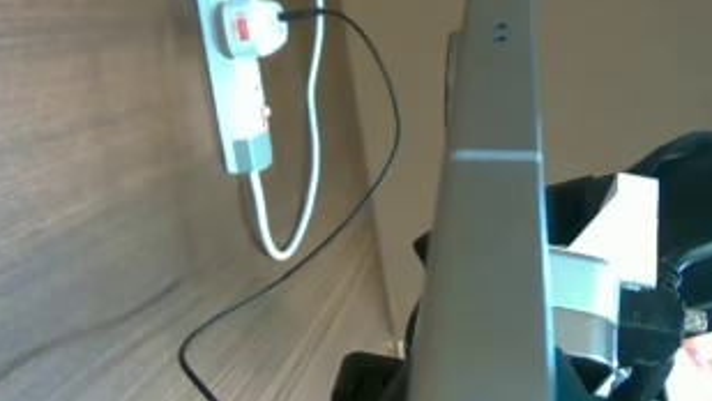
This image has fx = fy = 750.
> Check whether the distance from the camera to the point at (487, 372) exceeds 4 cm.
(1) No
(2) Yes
2
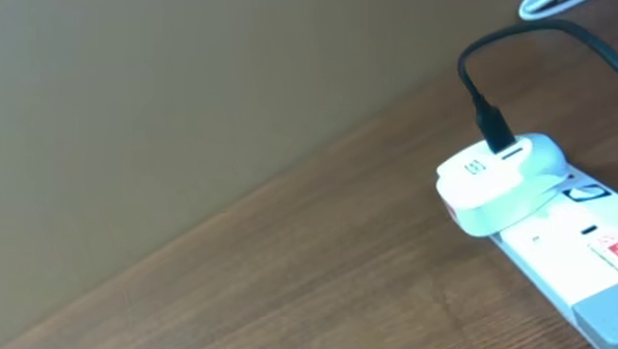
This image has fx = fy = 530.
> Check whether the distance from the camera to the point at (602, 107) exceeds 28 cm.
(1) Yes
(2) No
1
